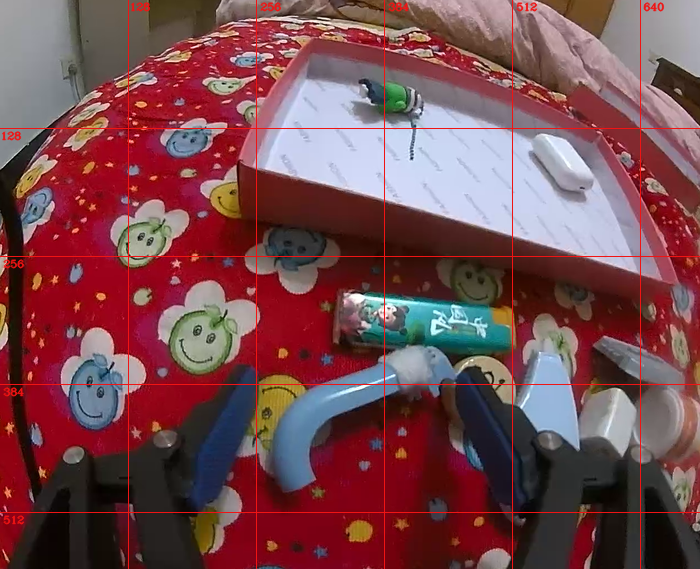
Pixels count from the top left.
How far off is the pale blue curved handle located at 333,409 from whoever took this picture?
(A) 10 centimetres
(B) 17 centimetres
A

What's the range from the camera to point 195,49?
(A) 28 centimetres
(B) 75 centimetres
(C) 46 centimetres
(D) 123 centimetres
A

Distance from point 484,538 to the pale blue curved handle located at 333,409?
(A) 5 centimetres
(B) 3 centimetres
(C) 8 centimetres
C

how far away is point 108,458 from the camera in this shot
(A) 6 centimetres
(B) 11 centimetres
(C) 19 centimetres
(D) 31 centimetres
A

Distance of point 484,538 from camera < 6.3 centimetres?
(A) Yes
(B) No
B

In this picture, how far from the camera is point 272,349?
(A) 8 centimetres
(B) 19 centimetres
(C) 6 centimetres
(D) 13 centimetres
D

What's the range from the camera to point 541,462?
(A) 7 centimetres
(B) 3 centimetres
A

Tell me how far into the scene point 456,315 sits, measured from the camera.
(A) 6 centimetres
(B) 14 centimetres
B

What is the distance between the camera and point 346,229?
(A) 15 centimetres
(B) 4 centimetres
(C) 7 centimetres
A

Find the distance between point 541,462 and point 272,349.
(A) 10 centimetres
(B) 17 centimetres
A

